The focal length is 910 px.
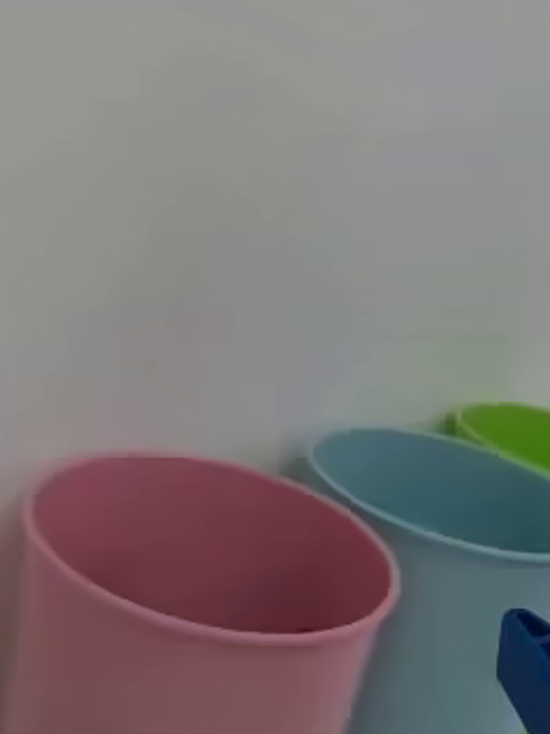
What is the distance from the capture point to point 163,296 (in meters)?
0.453

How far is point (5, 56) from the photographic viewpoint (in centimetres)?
35.9

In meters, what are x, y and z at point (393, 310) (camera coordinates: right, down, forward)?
(0.072, -0.035, 0.584)

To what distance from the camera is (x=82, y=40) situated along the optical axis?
380 mm

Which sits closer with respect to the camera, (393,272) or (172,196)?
(172,196)

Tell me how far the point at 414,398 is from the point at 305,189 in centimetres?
19.3

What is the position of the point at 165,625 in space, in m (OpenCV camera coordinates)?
(-0.039, 0.093, 0.323)

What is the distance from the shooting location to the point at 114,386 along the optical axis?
45.0cm

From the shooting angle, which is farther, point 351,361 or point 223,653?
point 351,361

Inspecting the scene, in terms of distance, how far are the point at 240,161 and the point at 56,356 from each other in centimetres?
13.5

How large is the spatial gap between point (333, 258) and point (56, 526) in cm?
22.0

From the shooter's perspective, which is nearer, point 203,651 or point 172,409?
point 203,651

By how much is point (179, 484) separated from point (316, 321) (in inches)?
5.23

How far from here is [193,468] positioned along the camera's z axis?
46.9 cm

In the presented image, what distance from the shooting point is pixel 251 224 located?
0.479 m

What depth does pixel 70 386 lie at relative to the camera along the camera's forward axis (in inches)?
17.02

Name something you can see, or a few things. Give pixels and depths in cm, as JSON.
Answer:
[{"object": "pink bin", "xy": [186, 732], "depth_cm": 33.9}]

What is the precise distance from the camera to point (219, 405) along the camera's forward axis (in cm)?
50.6
